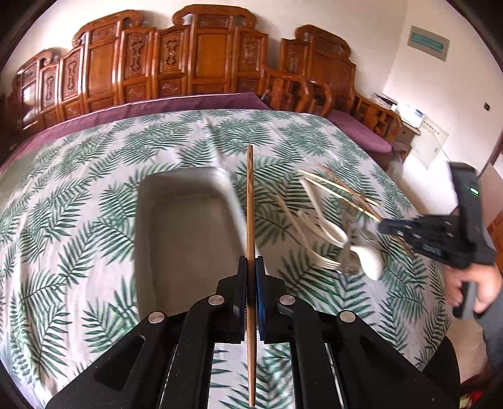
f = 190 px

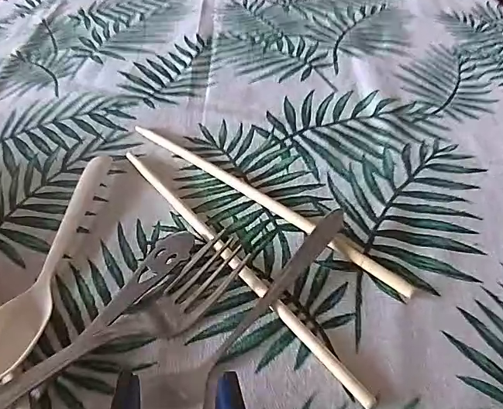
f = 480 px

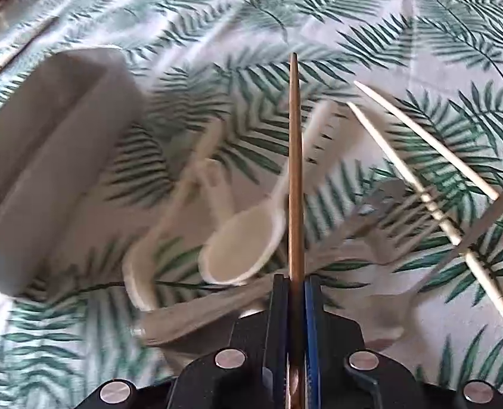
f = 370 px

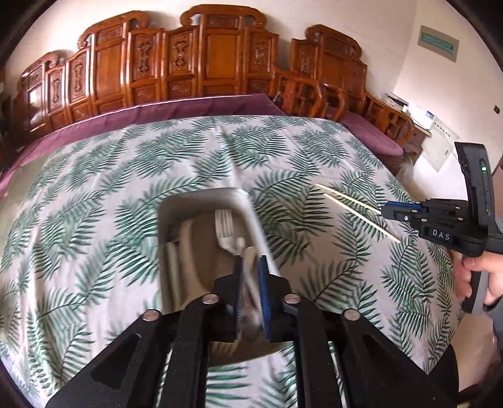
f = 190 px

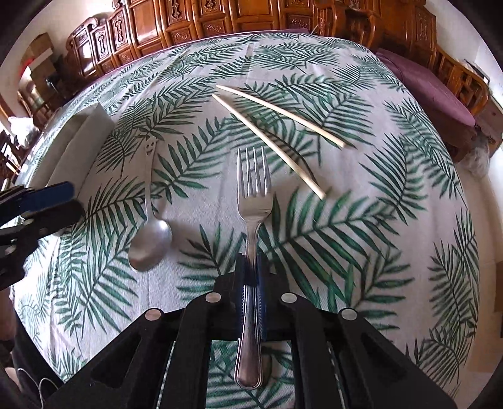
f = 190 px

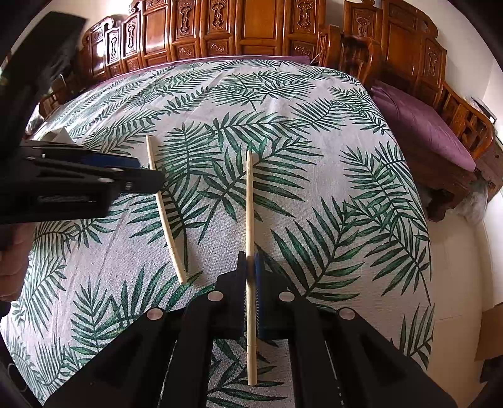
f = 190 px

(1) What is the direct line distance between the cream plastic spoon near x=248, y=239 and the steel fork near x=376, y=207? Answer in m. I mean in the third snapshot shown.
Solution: Just about 0.076 meters.
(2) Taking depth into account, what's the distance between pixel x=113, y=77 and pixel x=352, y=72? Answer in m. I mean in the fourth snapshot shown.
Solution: I'd say 1.654 meters.
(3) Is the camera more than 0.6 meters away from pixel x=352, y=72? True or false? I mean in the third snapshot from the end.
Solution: True
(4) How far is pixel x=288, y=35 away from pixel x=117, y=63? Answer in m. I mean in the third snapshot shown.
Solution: About 0.165 meters, straight-line.
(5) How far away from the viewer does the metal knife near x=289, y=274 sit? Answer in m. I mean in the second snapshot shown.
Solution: About 0.214 meters.
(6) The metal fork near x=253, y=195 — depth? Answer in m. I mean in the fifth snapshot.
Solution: That's 0.149 meters.
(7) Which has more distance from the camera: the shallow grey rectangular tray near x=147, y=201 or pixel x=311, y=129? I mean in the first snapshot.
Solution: Pixel x=311, y=129.
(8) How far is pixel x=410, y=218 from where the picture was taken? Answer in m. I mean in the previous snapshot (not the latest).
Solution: Estimated at 0.126 meters.
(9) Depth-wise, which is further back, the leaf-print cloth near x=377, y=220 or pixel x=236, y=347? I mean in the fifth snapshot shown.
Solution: It would be the leaf-print cloth near x=377, y=220.
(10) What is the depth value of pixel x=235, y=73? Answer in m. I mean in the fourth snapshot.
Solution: 0.937 meters or so.
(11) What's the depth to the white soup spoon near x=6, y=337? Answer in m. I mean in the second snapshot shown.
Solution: 0.188 meters.
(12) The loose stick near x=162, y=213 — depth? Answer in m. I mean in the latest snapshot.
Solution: That's 0.148 meters.
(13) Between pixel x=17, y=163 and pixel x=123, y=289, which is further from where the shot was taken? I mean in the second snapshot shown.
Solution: The more distant is pixel x=17, y=163.
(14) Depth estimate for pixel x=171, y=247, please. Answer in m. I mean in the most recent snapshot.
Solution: 0.132 meters from the camera.
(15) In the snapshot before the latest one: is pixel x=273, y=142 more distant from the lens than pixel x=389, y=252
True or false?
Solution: True
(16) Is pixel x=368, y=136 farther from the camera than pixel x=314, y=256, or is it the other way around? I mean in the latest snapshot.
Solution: The more distant is pixel x=368, y=136.
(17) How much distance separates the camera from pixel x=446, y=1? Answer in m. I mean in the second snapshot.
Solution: About 0.436 meters from the camera.
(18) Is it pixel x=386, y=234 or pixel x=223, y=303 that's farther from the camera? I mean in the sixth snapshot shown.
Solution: I think pixel x=386, y=234.
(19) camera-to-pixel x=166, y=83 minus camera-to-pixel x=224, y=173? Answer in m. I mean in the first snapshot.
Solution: Around 0.620 meters, I think.
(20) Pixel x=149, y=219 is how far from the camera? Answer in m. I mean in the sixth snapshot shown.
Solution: About 0.148 meters.
